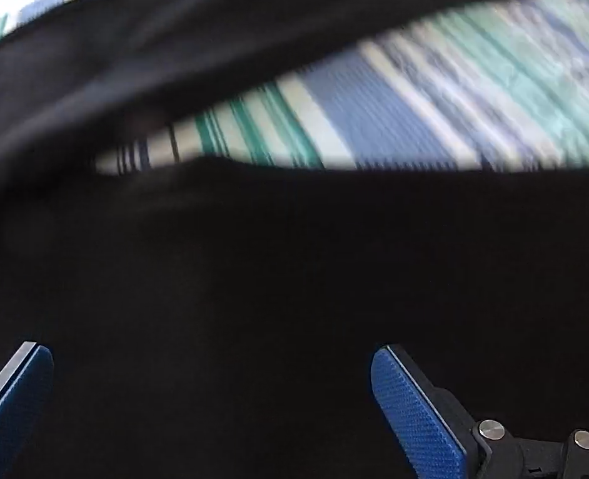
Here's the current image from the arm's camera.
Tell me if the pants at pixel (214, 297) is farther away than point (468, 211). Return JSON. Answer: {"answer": false}
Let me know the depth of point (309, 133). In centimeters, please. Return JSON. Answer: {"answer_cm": 18.6}
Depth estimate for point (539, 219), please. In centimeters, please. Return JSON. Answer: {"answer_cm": 15.8}
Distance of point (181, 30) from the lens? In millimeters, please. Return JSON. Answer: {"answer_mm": 212}
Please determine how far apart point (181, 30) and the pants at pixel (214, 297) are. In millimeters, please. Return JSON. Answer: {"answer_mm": 179}
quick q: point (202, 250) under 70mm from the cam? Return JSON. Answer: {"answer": false}
